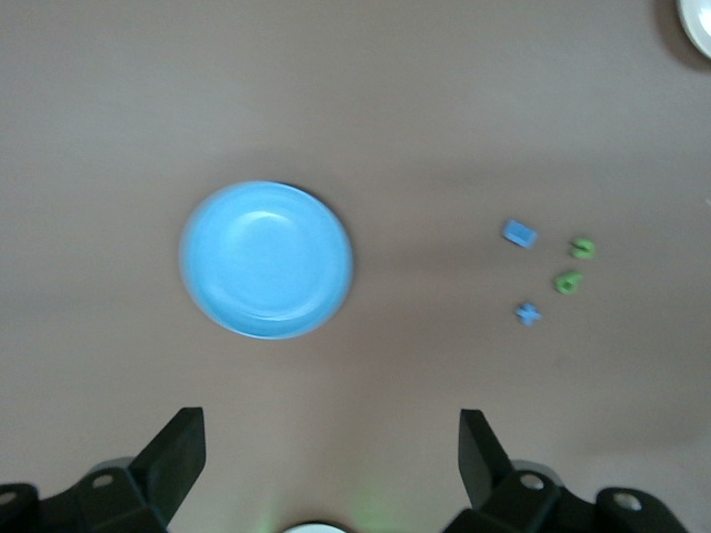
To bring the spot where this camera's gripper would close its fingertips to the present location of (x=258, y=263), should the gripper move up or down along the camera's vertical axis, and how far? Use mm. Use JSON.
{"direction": "up", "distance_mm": 72}

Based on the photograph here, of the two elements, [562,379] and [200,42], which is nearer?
[200,42]

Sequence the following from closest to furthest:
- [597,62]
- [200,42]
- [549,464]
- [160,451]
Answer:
1. [160,451]
2. [200,42]
3. [597,62]
4. [549,464]

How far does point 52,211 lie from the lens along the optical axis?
517 mm

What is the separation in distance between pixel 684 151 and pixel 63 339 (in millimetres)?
845

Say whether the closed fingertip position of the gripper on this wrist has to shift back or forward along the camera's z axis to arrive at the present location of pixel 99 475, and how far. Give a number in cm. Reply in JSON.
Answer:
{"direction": "back", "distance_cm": 5.9}

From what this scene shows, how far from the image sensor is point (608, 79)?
517mm

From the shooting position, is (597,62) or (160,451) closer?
(160,451)

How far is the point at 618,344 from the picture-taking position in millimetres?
622

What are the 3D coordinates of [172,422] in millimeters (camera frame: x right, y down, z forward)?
(-59, 48, 137)

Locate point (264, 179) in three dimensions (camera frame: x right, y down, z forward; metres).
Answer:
(-0.114, -0.112, 0.523)

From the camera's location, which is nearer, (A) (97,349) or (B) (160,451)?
(B) (160,451)

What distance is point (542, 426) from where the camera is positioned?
0.653 meters

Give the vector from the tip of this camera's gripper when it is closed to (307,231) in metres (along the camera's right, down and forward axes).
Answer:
(-0.055, -0.112, 0.376)

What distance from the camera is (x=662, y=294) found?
23.81 inches

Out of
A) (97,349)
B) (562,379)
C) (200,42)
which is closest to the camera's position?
(200,42)

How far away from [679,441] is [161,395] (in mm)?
794

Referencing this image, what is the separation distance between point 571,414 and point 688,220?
0.320 meters

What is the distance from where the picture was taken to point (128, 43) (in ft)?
1.548

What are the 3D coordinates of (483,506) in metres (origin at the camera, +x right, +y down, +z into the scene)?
(0.027, 0.052, 0.093)

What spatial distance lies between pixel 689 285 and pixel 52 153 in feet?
2.778

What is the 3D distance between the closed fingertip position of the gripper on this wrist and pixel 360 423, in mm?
493

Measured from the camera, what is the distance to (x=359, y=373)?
1.991 ft

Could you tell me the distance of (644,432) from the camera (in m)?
0.670

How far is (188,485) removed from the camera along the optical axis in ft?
0.442

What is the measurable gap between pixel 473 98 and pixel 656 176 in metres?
0.266

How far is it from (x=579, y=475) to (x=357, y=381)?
0.402 meters
